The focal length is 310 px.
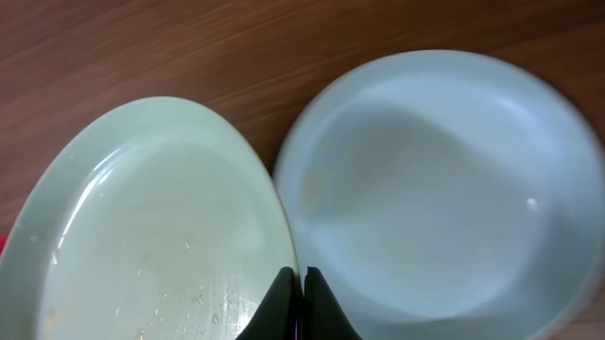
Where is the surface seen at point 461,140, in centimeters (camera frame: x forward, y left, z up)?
(19.0, -10.1, 1.8)

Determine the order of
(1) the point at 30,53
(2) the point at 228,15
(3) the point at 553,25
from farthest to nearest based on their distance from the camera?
(1) the point at 30,53 > (2) the point at 228,15 > (3) the point at 553,25

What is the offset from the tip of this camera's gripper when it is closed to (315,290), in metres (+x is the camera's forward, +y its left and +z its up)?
(-0.020, -0.004, 0.005)

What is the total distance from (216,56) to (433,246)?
209 millimetres

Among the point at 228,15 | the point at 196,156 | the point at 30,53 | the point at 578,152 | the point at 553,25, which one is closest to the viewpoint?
the point at 196,156

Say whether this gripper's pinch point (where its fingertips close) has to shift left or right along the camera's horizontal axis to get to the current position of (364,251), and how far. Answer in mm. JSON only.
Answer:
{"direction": "right", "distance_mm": 43}

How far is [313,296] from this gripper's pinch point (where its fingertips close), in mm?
24

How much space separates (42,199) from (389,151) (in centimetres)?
19.7

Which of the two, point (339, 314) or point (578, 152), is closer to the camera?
point (339, 314)

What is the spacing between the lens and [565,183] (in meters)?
0.166

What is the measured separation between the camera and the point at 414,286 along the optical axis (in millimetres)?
195

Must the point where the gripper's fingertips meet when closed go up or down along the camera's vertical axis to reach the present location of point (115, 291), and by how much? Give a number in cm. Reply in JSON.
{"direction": "down", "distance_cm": 1.9}

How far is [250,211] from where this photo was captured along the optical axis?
122 millimetres

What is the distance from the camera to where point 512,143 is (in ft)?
0.591

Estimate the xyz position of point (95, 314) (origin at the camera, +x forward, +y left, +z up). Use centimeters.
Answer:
(13.5, 9.1, -6.5)

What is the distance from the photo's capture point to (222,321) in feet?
0.391

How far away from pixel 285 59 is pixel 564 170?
0.186 m

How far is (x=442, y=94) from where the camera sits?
190mm

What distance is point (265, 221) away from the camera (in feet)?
0.391

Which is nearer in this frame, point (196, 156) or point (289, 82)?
point (196, 156)

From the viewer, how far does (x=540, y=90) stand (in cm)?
17.1

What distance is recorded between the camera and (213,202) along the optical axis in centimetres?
12.6

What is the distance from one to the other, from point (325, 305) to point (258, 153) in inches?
6.67

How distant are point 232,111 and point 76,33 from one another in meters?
0.175

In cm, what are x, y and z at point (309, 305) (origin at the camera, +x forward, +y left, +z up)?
(6.9, -0.2, -3.1)

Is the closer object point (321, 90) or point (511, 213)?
point (511, 213)

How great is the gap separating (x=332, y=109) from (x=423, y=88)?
0.191 ft
